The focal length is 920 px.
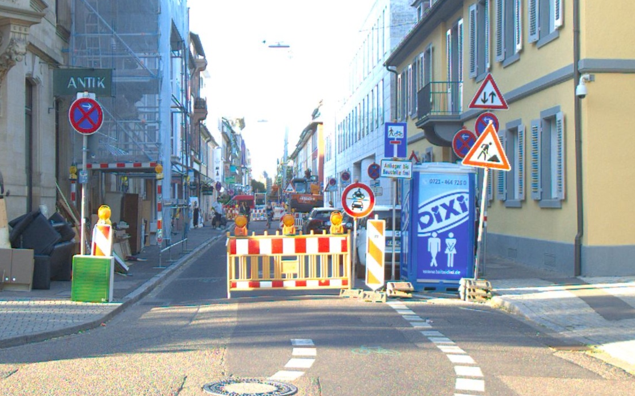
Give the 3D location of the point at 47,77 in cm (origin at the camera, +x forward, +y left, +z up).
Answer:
(1960, 584, 250)

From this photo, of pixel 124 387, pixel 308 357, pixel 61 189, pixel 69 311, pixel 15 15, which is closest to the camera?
pixel 124 387

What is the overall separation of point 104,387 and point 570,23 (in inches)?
582

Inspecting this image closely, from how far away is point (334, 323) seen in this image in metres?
12.1

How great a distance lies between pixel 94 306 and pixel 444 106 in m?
21.6

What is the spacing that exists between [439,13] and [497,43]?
7422 mm

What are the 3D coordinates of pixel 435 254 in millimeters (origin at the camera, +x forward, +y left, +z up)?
(17165, -2143, -986)

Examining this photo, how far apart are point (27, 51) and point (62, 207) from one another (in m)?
5.83

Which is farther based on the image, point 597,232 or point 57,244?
point 597,232

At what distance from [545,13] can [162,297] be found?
11.1 metres

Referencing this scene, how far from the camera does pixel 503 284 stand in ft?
56.9

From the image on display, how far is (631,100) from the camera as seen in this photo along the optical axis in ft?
62.2

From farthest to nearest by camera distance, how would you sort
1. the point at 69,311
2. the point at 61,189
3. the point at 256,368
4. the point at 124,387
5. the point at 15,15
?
the point at 61,189
the point at 15,15
the point at 69,311
the point at 256,368
the point at 124,387

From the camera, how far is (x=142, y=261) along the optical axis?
23.9 meters

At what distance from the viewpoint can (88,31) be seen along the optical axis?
71.6ft

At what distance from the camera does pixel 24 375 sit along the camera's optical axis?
827cm

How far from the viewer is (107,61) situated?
71.6 ft

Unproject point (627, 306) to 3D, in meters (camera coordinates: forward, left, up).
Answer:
(14.10, -4.57, -1.53)

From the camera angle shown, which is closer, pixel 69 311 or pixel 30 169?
pixel 69 311

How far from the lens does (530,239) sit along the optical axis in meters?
22.8

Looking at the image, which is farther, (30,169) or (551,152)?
(551,152)

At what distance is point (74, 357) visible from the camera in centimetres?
932

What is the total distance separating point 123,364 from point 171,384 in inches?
45.0
